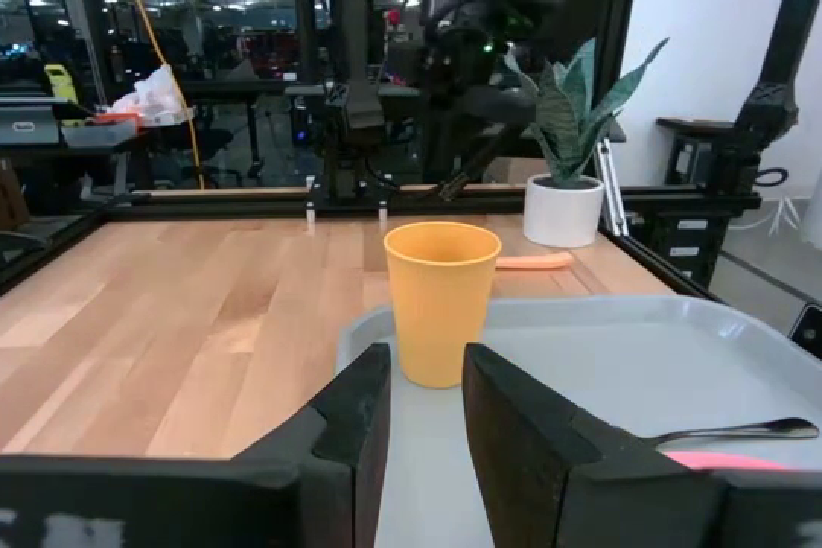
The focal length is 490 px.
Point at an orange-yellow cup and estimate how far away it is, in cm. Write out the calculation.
Position in the image: (452, 248)
Edge pixels: (442, 223), (442, 387)
Apparent size = 387 − 223 = 164 px
True size ≈ 12.8 cm
Distance = focal length × true size / apparent size = 490 × 12.8 / 164 = 38.2 cm
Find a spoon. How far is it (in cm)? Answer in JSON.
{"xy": [793, 428], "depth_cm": 33.8}
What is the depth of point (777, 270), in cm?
270.9
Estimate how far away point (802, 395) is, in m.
0.36
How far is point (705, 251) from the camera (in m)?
0.81
